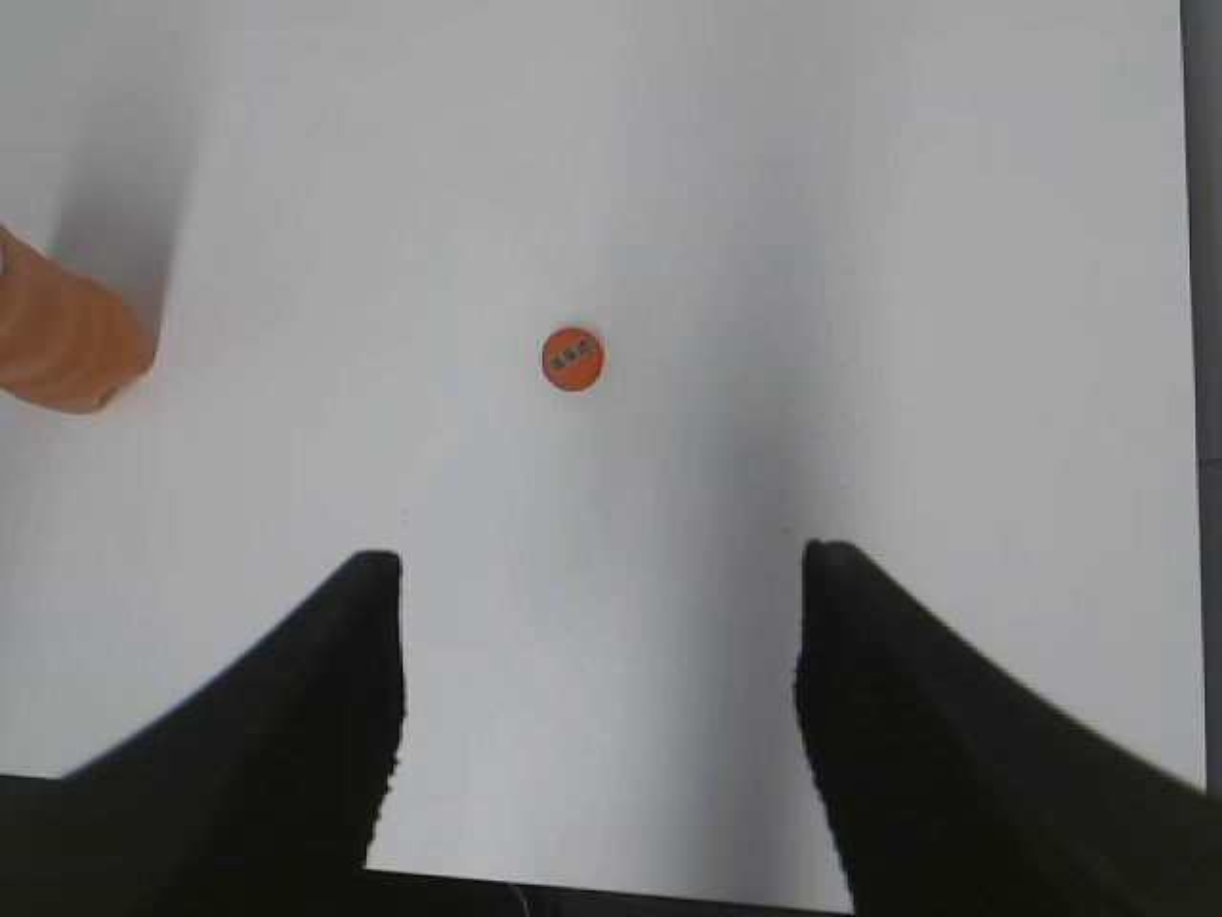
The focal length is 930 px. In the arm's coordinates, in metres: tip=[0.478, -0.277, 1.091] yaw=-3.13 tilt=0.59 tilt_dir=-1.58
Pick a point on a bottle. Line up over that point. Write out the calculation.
Bottle: at (73, 344)
Where the gripper would land: (584, 591)
Offset right in the picture ≈ -0.212 m
Offset up in the picture ≈ 0.103 m
Picture right, in the arm's axes = (cos(yaw), sin(yaw)) = (cos(-3.13), sin(-3.13)) = (-1.000, -0.012)
Picture up, in the arm's axes = (-sin(yaw), cos(yaw)) = (0.012, -1.000)
Move = offset right · picture right + offset up · picture up = -0.212 · (-1.000, -0.012) + 0.103 · (0.012, -1.000) = (0.213, -0.100) m
New position = tip + move = (0.478, -0.277) + (0.213, -0.100) = (0.691, -0.377) m
Distance to move = √(0.213² + (-0.100)²) = 0.235 m
Lined up already (within 0.02 m)? 0.235 ≥ 0.02, so no
